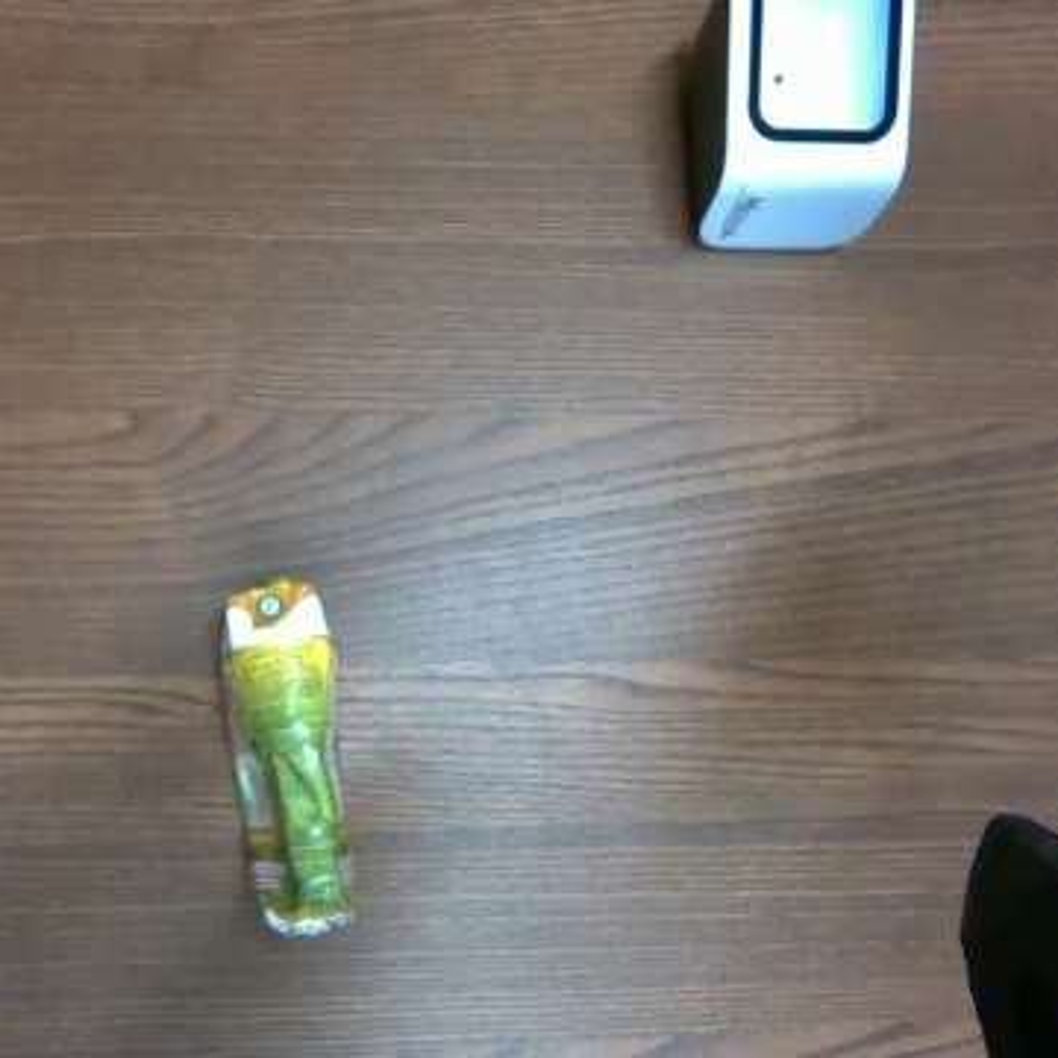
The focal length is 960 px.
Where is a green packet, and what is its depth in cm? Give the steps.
Position in the image: (277, 645)
Opposite edges: (271, 583), (301, 935)
Apparent size = sqrt((301 - 271)^2 + (935 - 583)^2) = 353 px
True size: about 13.8 cm
Distance from the camera = focal length * true size / apparent size = 960 * 13.8 / 353 = 37.5 cm
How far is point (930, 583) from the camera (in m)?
0.480
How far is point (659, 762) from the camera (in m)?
0.445
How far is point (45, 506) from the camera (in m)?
0.431
